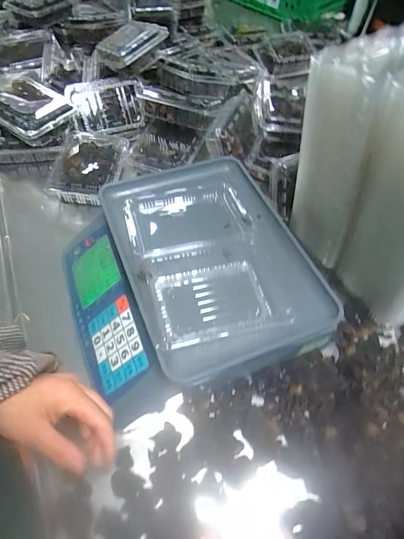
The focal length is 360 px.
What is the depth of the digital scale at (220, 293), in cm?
53.0
